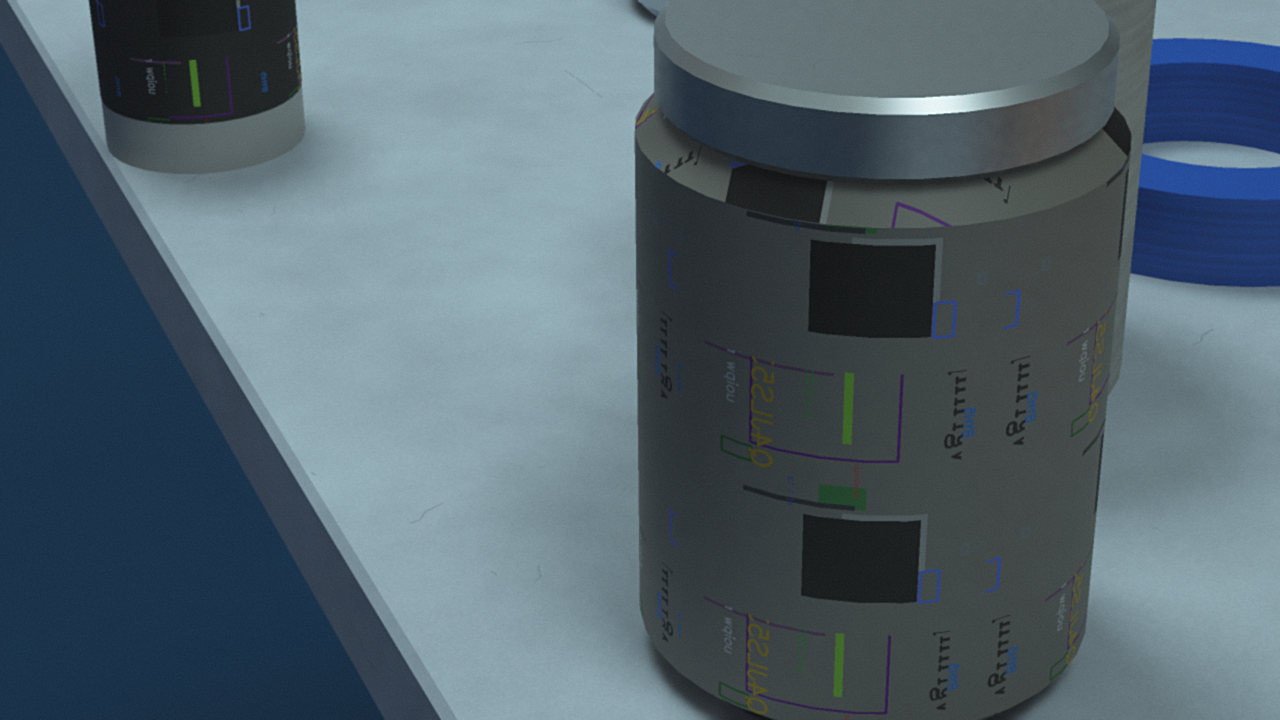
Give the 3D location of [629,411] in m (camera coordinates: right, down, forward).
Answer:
(-0.002, 0.012, 0.542)

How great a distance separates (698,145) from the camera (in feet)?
1.30

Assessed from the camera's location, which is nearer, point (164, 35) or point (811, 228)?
point (811, 228)

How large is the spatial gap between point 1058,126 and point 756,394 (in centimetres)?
6.7

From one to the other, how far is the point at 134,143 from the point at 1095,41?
349 millimetres

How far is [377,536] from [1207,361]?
0.20 metres

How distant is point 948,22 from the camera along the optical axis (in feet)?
1.32

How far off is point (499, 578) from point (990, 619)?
4.34 inches

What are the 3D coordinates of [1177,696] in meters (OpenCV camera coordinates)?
(0.100, 0.063, 0.442)

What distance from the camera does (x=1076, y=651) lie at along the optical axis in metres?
0.44

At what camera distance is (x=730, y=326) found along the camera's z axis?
1.300 feet

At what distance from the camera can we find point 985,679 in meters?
0.42

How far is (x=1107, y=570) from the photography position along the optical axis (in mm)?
481

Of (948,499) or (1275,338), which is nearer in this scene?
(948,499)

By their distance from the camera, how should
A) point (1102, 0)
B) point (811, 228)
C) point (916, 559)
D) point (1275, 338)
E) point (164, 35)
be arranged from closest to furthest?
point (811, 228), point (916, 559), point (1102, 0), point (1275, 338), point (164, 35)

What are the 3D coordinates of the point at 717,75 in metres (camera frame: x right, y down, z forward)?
(0.013, -0.046, 0.385)

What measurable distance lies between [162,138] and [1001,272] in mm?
341

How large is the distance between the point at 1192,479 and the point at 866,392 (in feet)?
0.48

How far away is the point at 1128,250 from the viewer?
53.5 centimetres

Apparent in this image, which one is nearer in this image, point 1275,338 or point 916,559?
point 916,559

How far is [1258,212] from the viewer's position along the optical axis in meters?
0.59

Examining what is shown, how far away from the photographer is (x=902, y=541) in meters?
0.40

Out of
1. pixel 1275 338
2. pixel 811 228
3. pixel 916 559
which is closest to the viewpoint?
pixel 811 228
